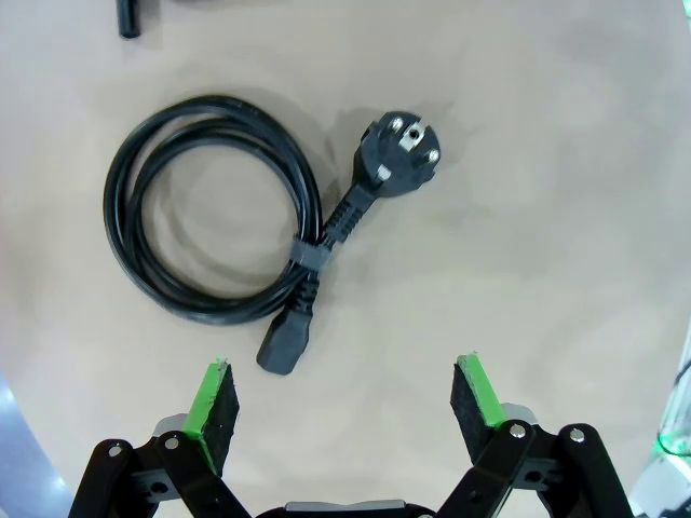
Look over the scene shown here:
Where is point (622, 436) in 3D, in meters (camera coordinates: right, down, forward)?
(0.246, 0.151, 0.260)

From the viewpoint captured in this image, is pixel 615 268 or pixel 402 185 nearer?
pixel 402 185

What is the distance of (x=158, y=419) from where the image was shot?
252 mm

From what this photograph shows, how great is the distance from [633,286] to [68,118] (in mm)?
388

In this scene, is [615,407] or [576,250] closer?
[576,250]

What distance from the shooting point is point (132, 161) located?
193 mm

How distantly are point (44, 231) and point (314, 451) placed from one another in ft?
0.800

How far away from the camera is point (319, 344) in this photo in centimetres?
23.0

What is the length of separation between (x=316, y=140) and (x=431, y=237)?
8.1 cm

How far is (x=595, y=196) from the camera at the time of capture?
0.202 m

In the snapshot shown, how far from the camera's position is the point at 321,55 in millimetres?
183

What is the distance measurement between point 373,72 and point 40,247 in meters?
0.244

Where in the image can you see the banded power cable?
(305, 258)

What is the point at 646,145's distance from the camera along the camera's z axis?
190 mm

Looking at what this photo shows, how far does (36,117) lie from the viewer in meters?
0.188

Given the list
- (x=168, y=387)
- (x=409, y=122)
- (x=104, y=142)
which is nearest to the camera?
(x=409, y=122)

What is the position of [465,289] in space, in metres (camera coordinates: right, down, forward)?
(0.071, 0.014, 0.220)

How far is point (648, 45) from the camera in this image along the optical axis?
0.170m
